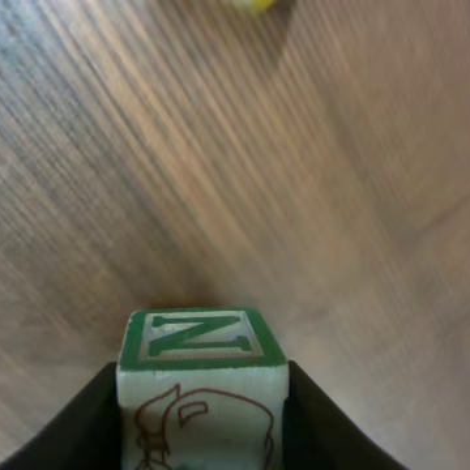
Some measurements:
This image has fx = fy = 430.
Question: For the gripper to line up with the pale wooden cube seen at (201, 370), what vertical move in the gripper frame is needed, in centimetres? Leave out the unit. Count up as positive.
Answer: +1.8

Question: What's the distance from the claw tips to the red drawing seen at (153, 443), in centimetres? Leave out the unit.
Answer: 2.1

